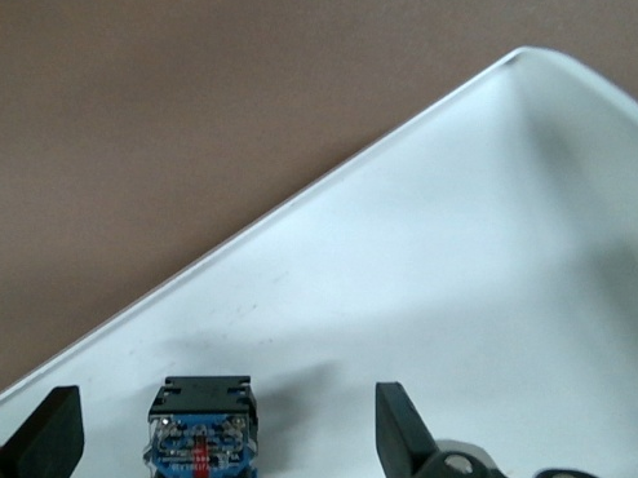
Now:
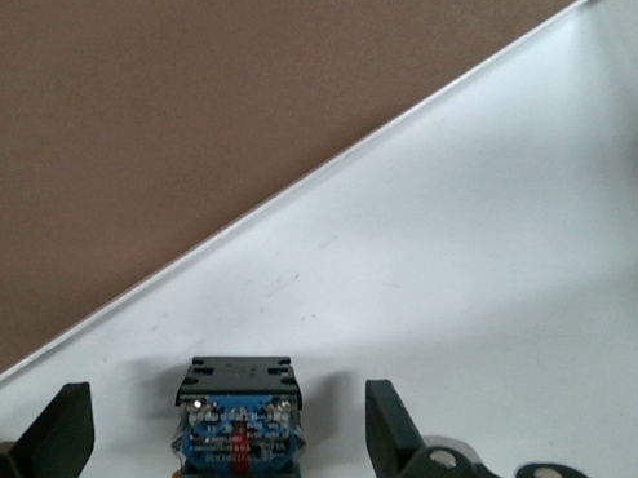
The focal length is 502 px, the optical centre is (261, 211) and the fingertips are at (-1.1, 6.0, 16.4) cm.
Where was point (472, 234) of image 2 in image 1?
[407, 267]
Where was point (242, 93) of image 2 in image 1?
[214, 128]
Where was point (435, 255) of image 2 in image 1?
[375, 286]
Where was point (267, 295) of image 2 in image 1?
[229, 323]
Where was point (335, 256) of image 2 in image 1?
[287, 288]
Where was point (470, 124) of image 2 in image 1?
[405, 171]
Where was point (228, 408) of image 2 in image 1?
[190, 425]
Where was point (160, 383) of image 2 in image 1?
[137, 400]
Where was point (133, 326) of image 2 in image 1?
[114, 350]
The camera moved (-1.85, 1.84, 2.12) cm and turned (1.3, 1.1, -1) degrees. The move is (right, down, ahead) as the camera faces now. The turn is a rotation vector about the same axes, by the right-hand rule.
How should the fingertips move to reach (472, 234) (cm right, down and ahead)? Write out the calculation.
Same point in image 1: (407, 267)
Lens distortion: small
Without the rotation = (407, 267) rotated by (-1.3, -1.1, 1) degrees = (396, 281)
Disparity in x = 396 - 472 = -76 px
Pixels from centre = 396 - 261 = 135 px
Depth = (focal length * move right - pixels from centre * move ahead) / disparity = (502 * (-1.85) - 135 * 2.12) / (-76) = (-928.7 - 286.2) / (-76) = -1214.9 / (-76) = 16.0 cm
Right of the camera = (x - centre x) * depth / focal length = (472 - 261) * 16.0 / 502 = 6.7 cm
Down from the camera = (y - centre y) * depth / focal length = (234 - 211) * 16.0 / 502 = 0.7 cm
Offset = (right, down, depth) - fingertips = (6.7, 0.7, 16.0) - (-1.1, 6.0, 16.4) = (7.8, -5.3, -0.4) cm
Would the fingertips close on that exact spot? no
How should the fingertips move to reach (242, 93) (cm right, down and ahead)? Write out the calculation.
Same point in image 1: (214, 128)
Lens distortion: small
Without the rotation = (214, 128) rotated by (-1.3, -1.1, 1) degrees = (206, 139)
Disparity in y = 139 - 93 = 46 px
Pixels from centre = 139 - 211 = -72 px
Depth = (focal length * move down - pixels from centre * move ahead) / disparity = (502 * 1.84 - (-72) * 2.12) / 46 = (923.68 - (-152.64)) / 46 = 1076.32 / 46 = 23.4 cm
Right of the camera = (x - centre x) * depth / focal length = (242 - 261) * 23.4 / 502 = -0.9 cm
Down from the camera = (y - centre y) * depth / focal length = (93 - 211) * 23.4 / 502 = -5.5 cm
Offset = (right, down, depth) - fingertips = (-0.9, -5.5, 23.4) - (-1.1, 6.0, 16.4) = (0.2, -11.5, 7.0) cm
Would the fingertips close on that exact spot? no
